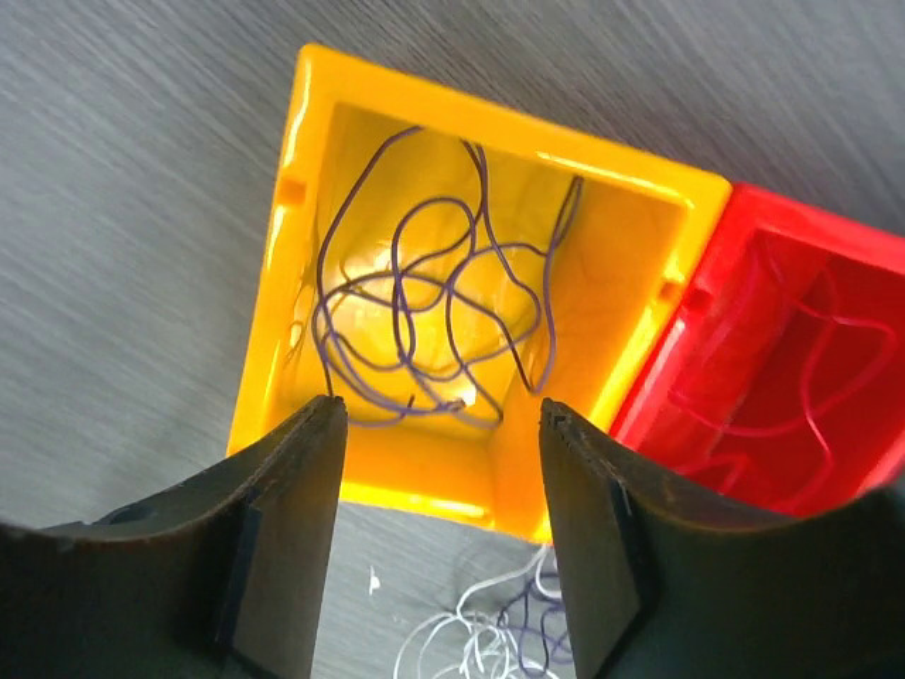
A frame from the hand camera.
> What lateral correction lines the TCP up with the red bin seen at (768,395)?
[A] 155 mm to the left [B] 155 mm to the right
[B] 155 mm to the right
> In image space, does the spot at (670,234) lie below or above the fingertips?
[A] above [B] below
[A] above
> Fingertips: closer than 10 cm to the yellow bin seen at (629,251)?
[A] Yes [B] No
[A] Yes
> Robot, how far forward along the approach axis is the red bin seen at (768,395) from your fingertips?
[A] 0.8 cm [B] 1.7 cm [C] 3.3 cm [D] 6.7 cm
[D] 6.7 cm
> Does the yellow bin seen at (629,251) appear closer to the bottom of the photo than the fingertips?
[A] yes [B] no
[B] no
